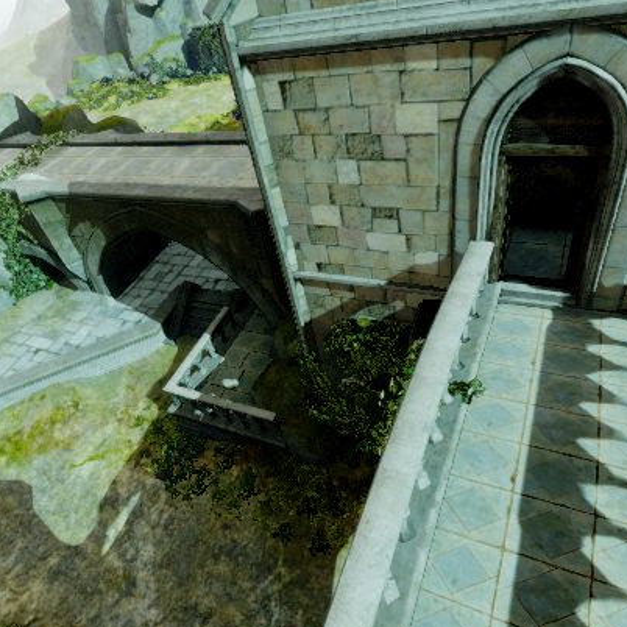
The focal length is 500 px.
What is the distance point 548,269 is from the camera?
31.0 ft

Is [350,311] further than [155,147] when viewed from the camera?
No

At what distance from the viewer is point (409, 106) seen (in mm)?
7605

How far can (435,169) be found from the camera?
812 centimetres

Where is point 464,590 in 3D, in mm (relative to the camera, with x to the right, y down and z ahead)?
(1611, 3005, 5499)

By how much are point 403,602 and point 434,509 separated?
109cm

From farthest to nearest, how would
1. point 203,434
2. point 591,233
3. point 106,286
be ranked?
1. point 106,286
2. point 203,434
3. point 591,233

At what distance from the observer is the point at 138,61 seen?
44245 millimetres

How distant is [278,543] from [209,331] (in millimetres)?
6698

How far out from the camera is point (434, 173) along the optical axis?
8185 mm

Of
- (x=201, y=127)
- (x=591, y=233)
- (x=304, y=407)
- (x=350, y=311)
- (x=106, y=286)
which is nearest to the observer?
(x=591, y=233)

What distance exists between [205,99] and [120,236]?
2556 cm

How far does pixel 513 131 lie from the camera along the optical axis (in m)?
7.40

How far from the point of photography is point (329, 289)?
10900 mm

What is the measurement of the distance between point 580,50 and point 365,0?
283 cm

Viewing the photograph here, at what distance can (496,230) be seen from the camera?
333 inches

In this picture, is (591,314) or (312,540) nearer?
(591,314)

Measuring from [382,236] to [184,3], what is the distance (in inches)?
1758

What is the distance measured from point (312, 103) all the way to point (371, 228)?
245 centimetres

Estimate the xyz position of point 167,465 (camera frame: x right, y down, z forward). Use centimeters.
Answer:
(-443, 459, 1463)

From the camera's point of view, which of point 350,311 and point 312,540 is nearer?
point 350,311

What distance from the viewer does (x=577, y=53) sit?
639 centimetres

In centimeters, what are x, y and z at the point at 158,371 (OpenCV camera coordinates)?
(-563, 212, 1754)
